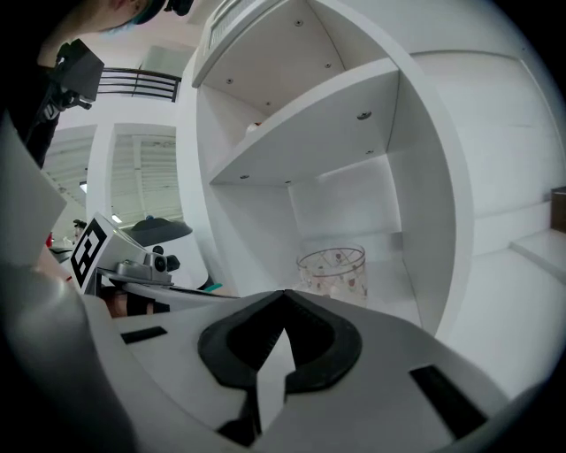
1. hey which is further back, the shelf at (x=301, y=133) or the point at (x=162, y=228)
The point at (x=162, y=228).
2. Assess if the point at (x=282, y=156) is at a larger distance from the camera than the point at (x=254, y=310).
Yep.
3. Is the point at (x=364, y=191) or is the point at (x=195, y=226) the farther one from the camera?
The point at (x=195, y=226).
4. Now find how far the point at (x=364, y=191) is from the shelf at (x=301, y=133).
Approx. 8.8 inches.
